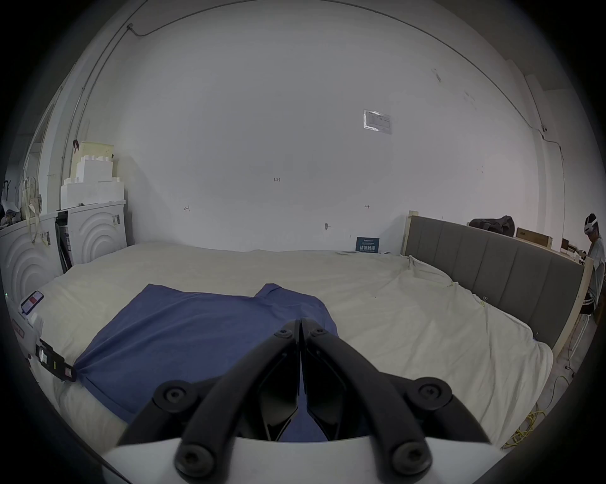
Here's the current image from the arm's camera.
**I'm trying to tell which is farther from the camera, the spot at pixel (228, 343) or the spot at pixel (423, 204). Answer in a sentence.**
I'd go with the spot at pixel (423, 204).

**Depth check: is the spot at pixel (311, 290) in front of the spot at pixel (199, 241) from the camera's point of view?**
Yes.

**Camera-to-spot at pixel (193, 177) range? Roughly is fine. Tell me briefly.**
1.03 metres or so.

**How long would a straight line from the spot at pixel (304, 98) to the spot at pixel (423, 204) be? Roughly is fine. Tell me briefly.**
Looks like 1.17 metres.

**Estimate the distance from the camera to the spot at pixel (304, 98). Roughly is fine. Answer in a sentence.**
I'd say 0.96 metres.

**Length of the straight line joining the spot at pixel (228, 343) and the spot at pixel (311, 290)? Roughly is fine. Answer in a sentence.**
It's about 0.36 metres.

**How far into the scene is the spot at pixel (234, 218), counting from the camera? Roughly is fine. Tell me briefly.**
Roughly 1.12 metres from the viewpoint.

